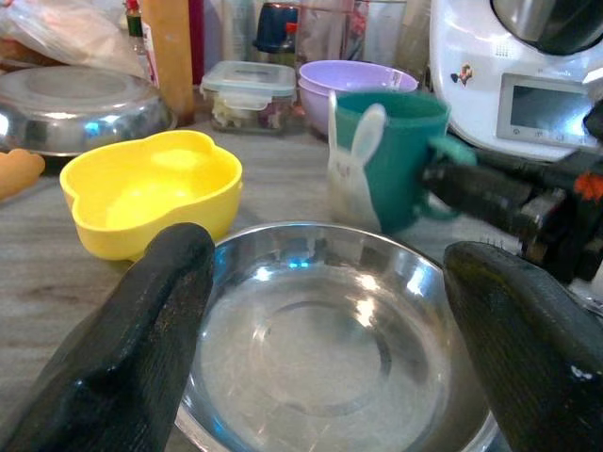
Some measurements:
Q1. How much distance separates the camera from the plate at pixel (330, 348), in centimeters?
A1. 20.4 cm

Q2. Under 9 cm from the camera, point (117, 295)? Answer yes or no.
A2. yes

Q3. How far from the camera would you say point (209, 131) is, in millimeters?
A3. 474 mm

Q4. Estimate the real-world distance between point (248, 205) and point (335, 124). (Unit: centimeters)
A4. 11.4 cm

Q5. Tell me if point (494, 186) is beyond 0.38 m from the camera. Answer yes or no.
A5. no

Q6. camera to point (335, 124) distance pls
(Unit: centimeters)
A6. 25.1 cm

